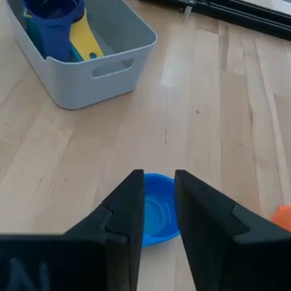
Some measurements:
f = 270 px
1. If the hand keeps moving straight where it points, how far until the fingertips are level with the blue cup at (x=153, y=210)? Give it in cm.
13.2 cm
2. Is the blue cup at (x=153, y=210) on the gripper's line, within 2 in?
No
